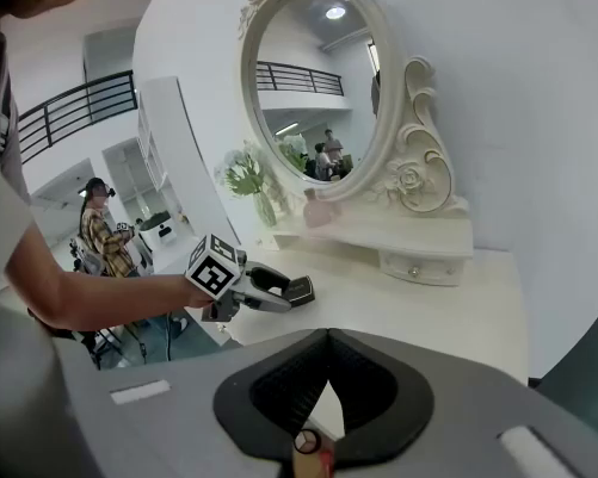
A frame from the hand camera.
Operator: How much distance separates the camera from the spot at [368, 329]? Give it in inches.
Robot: about 11.0 inches
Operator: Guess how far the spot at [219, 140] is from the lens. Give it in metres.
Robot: about 0.856 metres
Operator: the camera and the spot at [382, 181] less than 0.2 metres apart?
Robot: no
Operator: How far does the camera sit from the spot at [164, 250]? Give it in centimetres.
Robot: about 157.2 centimetres
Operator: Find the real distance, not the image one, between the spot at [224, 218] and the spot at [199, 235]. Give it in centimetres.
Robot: about 21.8 centimetres
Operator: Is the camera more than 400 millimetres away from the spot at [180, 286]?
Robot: no
